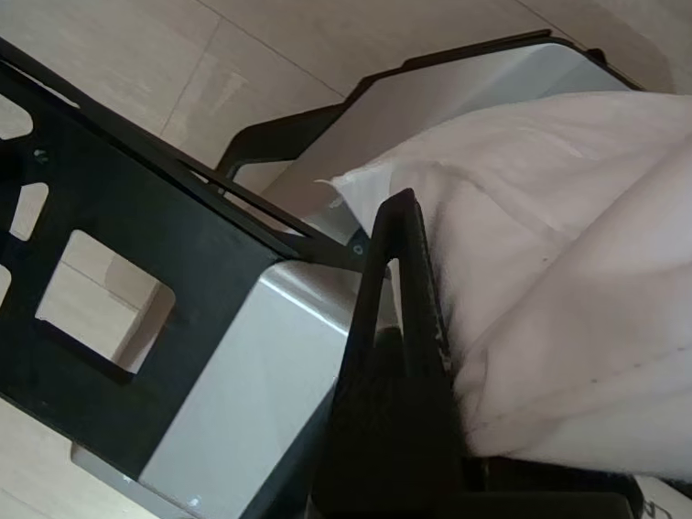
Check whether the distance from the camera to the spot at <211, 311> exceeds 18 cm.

yes

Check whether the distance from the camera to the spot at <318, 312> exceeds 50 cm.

no

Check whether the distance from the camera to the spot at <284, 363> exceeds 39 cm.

no

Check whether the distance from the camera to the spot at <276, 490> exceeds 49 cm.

no

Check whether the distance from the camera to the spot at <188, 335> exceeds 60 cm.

no

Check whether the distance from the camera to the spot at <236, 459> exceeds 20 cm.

yes

